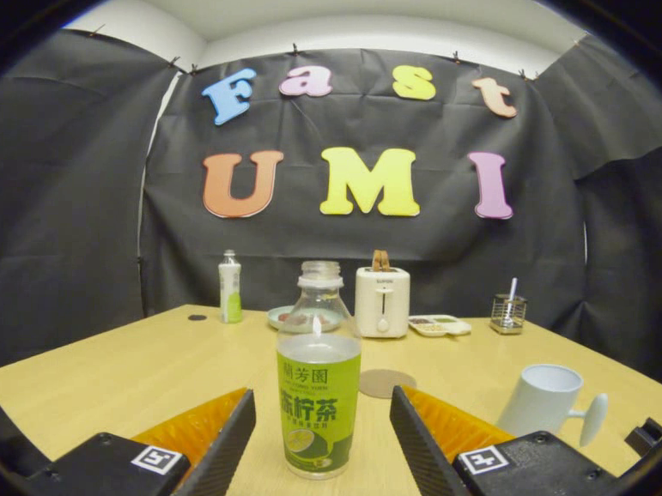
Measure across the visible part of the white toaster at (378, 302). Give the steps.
Actual size ≈ 12.1 cm
Opposite edges: (355, 302), (409, 302)
Size in pixels = 409 − 355 = 54 px
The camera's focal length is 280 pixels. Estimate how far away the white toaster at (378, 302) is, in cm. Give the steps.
Distance = focal length × actual size / size in pixels = 280 × 12.1 / 54 = 62.7 cm
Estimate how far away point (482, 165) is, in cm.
80.9
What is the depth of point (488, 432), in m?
0.083
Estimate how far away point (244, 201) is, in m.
0.910
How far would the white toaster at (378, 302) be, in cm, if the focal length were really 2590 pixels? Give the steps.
Distance = focal length × actual size / size in pixels = 2590 × 12.1 / 54 = 580.4 cm
